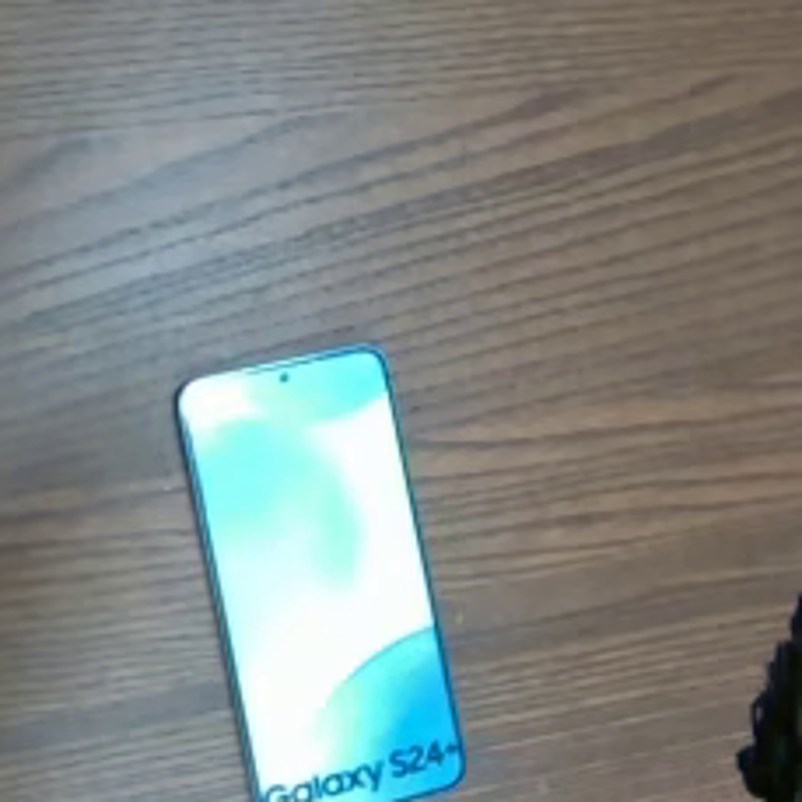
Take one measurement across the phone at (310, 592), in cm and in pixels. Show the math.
Actual size: about 7.4 cm
Opposite edges: (219, 611), (425, 570)
Size in pixels = sqrt((425 - 219)^2 + (611 - 570)^2) = 210 px
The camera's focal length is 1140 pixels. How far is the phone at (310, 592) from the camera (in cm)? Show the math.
Depth = focal length * actual size / size in pixels = 1140 * 7.4 / 210 = 40.2 cm
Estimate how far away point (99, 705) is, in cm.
38.2
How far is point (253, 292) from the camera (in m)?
0.403
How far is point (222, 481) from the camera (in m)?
0.387
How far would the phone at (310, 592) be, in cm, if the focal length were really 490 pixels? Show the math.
Depth = focal length * actual size / size in pixels = 490 * 7.4 / 210 = 17.3 cm
